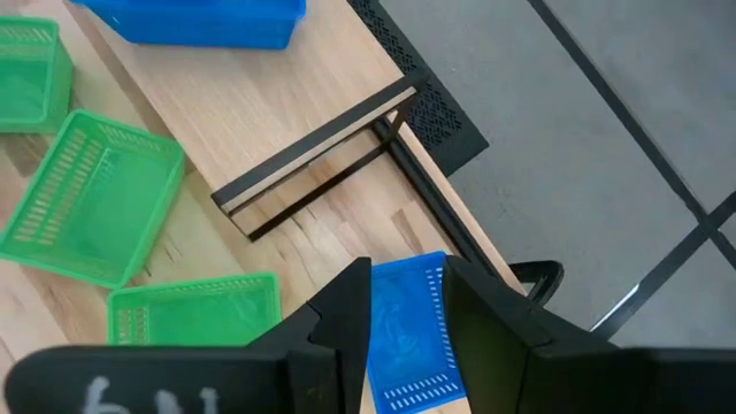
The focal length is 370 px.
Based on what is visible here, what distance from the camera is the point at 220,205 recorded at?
0.264 metres

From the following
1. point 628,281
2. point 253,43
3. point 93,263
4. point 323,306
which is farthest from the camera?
point 628,281

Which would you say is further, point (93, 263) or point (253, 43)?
point (93, 263)

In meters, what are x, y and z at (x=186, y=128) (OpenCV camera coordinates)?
(-0.150, -0.065, 0.302)

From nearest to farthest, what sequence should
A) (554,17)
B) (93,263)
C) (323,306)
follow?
(323,306)
(93,263)
(554,17)

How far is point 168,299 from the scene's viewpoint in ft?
1.276

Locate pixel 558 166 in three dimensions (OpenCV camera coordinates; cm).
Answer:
(77.4, -17.4, 155.1)

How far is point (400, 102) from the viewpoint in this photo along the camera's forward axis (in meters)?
0.327

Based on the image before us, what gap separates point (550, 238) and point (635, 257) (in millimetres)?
403

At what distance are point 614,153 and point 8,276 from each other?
192.4 cm

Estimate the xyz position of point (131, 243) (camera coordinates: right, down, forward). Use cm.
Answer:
(-26.4, 3.9, 40.8)

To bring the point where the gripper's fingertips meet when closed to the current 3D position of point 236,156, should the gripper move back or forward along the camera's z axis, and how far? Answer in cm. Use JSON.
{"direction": "forward", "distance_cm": 19.6}

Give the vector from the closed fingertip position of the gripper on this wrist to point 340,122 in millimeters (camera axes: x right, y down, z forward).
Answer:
(-35, -85, 183)

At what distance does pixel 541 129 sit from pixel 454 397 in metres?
1.433

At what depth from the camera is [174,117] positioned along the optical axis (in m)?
0.302

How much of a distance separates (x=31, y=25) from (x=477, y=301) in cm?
52.5

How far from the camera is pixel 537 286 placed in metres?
0.471

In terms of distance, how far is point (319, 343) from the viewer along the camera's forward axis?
2.34 inches

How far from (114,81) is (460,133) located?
65.2 cm

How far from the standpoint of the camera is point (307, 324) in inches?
2.56

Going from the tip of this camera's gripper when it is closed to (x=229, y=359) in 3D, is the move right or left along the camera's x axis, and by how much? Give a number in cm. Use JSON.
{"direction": "left", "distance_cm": 2.4}

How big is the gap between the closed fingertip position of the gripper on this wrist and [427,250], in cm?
37.4

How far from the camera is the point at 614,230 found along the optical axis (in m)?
1.546

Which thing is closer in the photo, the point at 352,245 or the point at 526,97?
the point at 352,245

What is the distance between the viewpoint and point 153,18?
0.276 metres

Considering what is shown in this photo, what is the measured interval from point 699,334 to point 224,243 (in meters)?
1.942

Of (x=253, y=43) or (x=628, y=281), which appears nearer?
(x=253, y=43)
